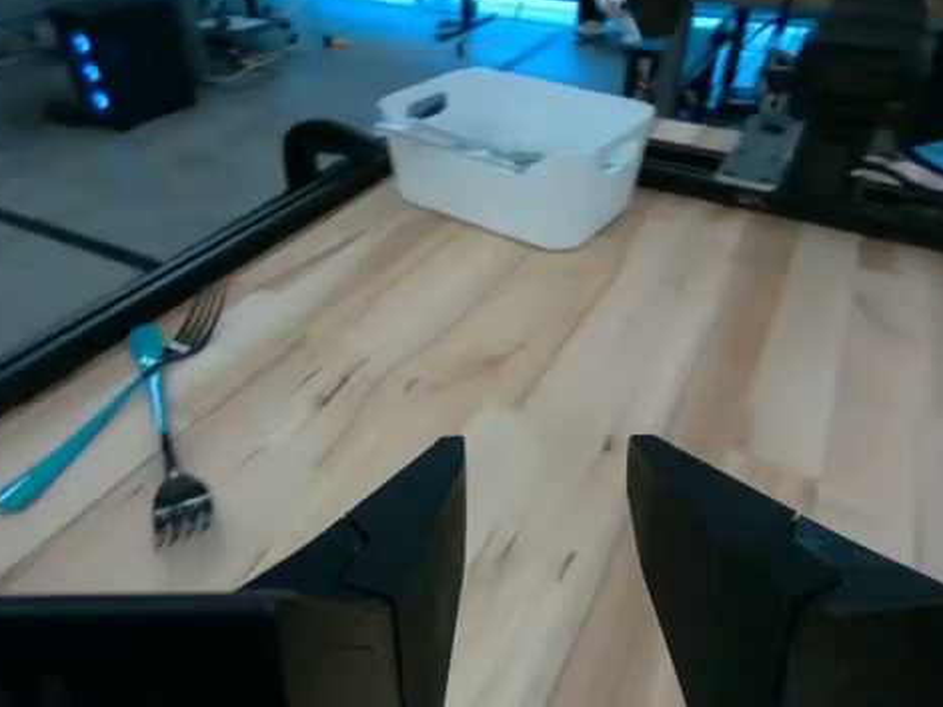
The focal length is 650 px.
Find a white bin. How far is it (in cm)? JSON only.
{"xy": [511, 117], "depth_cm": 59.3}
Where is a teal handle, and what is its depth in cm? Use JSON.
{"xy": [27, 487], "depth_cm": 31.4}
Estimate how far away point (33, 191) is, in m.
2.60
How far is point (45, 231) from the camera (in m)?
2.31
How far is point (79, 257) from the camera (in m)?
2.18
